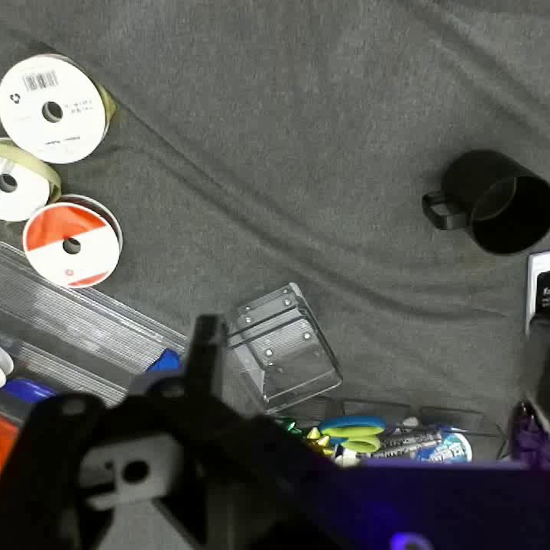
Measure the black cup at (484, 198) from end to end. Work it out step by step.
Actual size ~ 11.9 cm
Opposite edges: (442, 177), (548, 230)
Apparent size = sqrt((548 - 442)**2 + (230 - 177)**2) = 119 px
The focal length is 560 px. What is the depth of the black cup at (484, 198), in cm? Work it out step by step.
Depth = focal length * actual size / apparent size = 560 * 11.9 / 119 = 56.0 cm
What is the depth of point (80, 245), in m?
0.608
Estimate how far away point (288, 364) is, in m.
0.711
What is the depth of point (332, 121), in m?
0.581
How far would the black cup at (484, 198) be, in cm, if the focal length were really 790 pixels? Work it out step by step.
Depth = focal length * actual size / apparent size = 790 * 11.9 / 119 = 79.0 cm
